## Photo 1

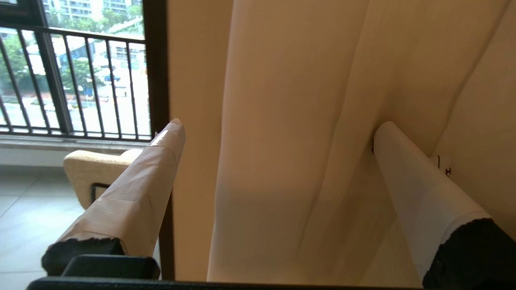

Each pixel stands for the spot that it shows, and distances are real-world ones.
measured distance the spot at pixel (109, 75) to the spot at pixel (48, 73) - 0.39m
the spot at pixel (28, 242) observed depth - 1.51m
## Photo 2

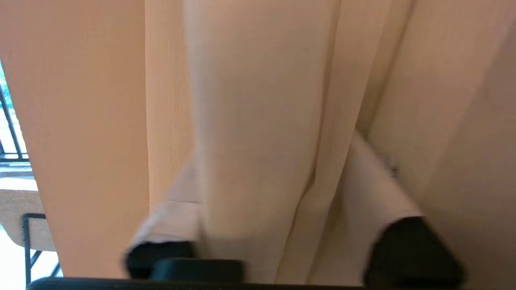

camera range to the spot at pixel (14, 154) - 1.73m
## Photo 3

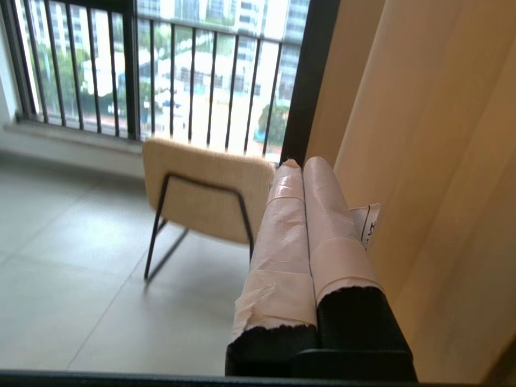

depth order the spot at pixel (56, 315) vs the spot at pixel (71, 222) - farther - The spot at pixel (71, 222)
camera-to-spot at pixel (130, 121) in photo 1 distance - 1.98m
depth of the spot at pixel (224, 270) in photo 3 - 1.85m
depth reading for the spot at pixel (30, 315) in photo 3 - 1.48m
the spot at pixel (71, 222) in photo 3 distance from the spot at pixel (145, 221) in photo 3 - 0.39m
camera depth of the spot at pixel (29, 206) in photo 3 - 2.07m
